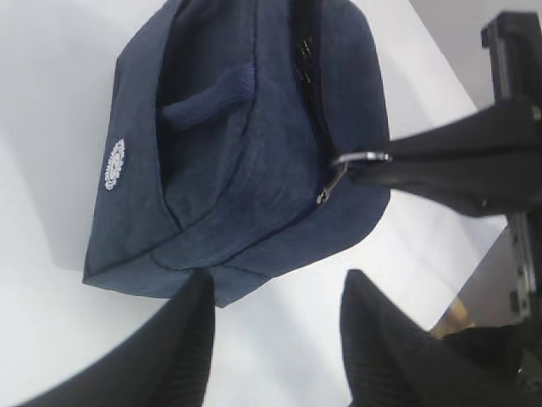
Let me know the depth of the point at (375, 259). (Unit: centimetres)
In this image, the depth of the point at (375, 259) is roughly 48 centimetres.

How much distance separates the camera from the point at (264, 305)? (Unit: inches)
Relative to the camera, the point at (264, 305) sits at a depth of 15 inches.

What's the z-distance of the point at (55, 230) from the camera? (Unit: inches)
Along the camera's viewing axis, the point at (55, 230) is 12 inches out.

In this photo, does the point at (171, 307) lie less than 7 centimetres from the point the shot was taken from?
no

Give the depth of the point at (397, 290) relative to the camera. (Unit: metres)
In camera coordinates, the point at (397, 290) has a depth of 0.49 metres.

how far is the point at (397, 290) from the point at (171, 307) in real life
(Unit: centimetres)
Straight-line distance, the point at (171, 307) to the point at (397, 290): 44 centimetres.

